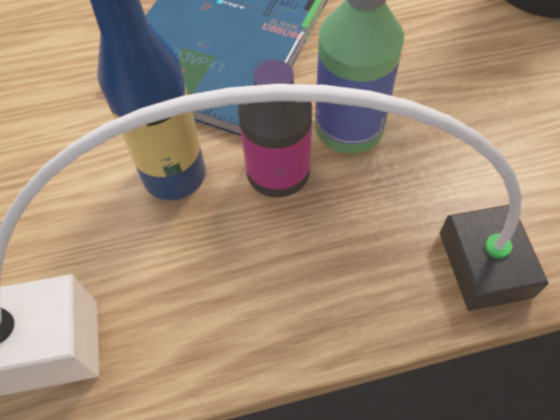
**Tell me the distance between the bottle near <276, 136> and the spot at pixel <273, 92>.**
0.181 m

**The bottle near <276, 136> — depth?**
0.442 m

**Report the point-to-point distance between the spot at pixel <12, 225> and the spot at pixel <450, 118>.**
0.252 m

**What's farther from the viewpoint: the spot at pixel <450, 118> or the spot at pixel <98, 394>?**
The spot at pixel <98, 394>

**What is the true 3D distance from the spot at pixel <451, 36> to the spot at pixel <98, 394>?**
0.491 m

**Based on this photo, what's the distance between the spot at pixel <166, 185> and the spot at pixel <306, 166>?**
0.124 m

